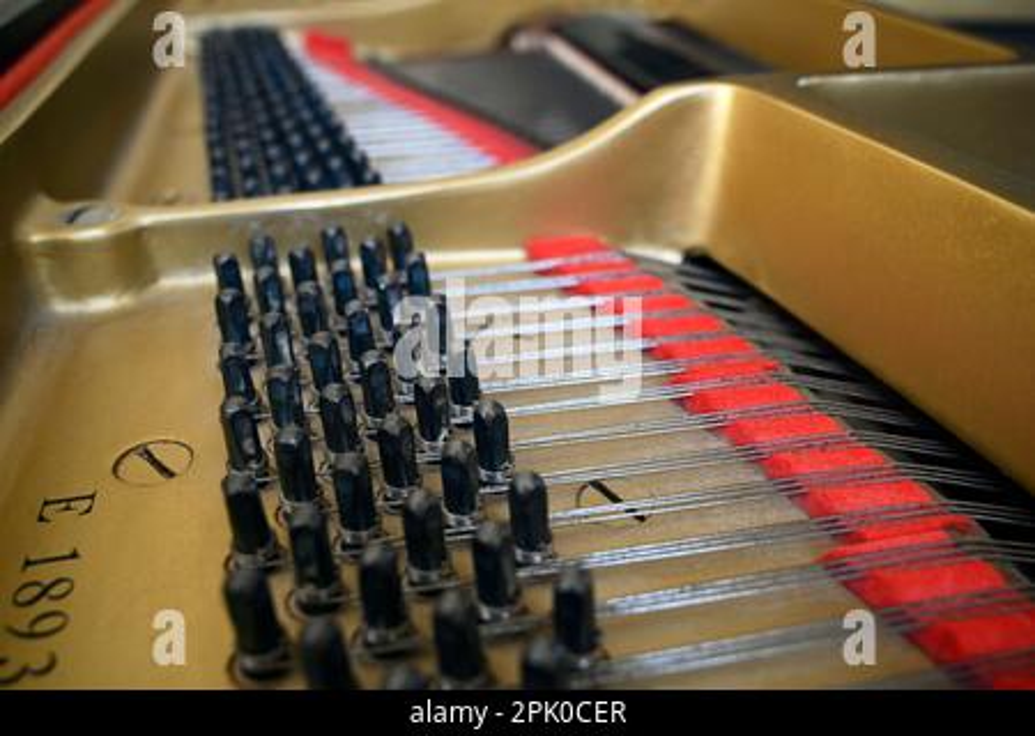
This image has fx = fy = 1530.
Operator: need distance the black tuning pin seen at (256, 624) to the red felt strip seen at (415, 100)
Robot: In the real scene, the black tuning pin seen at (256, 624) and the red felt strip seen at (415, 100) are separated by 21.0 inches, point to point.
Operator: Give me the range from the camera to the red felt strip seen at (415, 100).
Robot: Seen from the camera, the red felt strip seen at (415, 100) lies at a depth of 35.2 inches.
